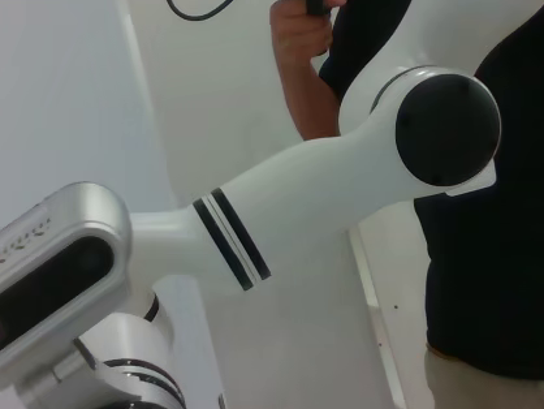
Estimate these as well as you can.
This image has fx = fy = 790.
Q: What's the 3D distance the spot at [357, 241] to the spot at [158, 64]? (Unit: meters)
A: 0.697 meters.
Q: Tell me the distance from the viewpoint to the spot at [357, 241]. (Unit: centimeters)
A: 211.8 centimeters.
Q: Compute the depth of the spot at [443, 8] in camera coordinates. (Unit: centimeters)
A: 54.2 centimeters.
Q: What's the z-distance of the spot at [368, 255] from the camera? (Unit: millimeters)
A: 2123 millimeters.
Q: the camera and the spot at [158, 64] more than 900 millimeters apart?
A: Yes.
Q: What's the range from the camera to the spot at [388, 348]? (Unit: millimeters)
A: 2117 millimeters.
